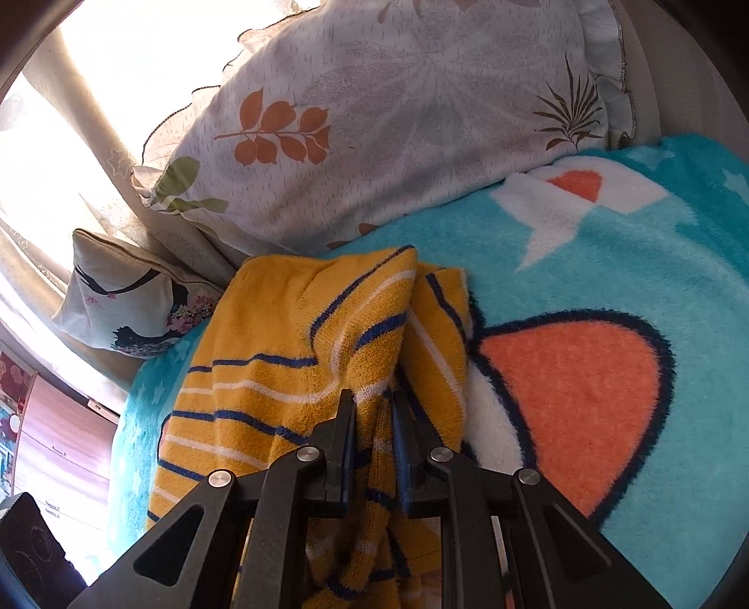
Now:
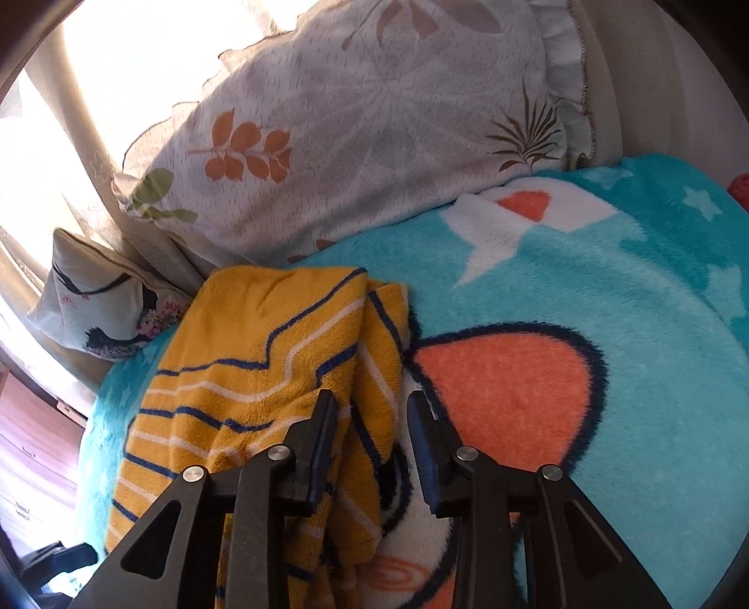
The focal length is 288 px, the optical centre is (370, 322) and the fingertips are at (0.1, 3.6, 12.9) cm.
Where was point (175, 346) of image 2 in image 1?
[207, 339]
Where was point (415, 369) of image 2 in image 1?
[482, 361]
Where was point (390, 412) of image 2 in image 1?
[458, 409]
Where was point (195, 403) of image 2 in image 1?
[239, 405]
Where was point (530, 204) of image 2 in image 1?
[582, 184]
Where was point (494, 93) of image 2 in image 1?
[540, 68]
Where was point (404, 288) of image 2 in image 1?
[463, 273]
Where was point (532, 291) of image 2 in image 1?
[596, 276]
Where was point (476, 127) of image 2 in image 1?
[523, 103]
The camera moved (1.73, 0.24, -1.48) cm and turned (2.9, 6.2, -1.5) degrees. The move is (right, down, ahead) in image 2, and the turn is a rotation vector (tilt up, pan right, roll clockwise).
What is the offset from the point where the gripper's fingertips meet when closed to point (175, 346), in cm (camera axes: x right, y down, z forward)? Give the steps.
Match in image 1: (207, 339)
Lens distortion: too large to triangulate
Depth ≈ 22.6 cm
Right of the camera ≈ -18.4 cm
Down from the camera ≈ 2.2 cm
From the fingertips = (right, down, depth) - fingertips = (-18.4, 2.2, 22.6) - (0.1, 3.6, 12.9) = (-18.5, -1.4, 9.7) cm
Between the fingers? no
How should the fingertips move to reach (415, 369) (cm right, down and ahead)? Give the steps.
Match in image 1: (482, 361)
Lens distortion: too large to triangulate
Depth ≈ 16.6 cm
Right of the camera = (x - centre x) × depth / focal length = (415 - 370) × 16.6 / 288 = 2.6 cm
Down from the camera = (y - centre y) × depth / focal length = (369 - 322) × 16.6 / 288 = 2.7 cm
From the fingertips = (right, down, depth) - fingertips = (2.6, 2.7, 16.6) - (0.1, 3.6, 12.9) = (2.5, -0.9, 3.7) cm
Between the fingers? no
